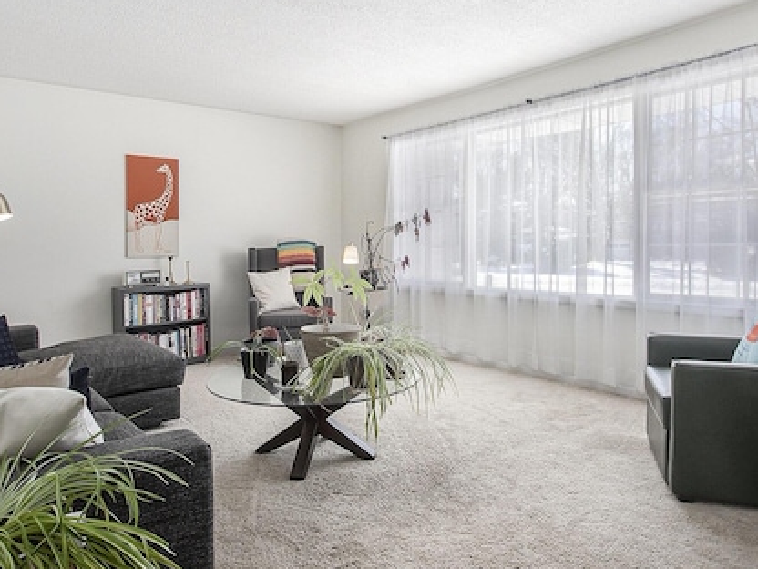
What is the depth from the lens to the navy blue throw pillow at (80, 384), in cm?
202.3
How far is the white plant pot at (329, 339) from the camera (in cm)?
294.3
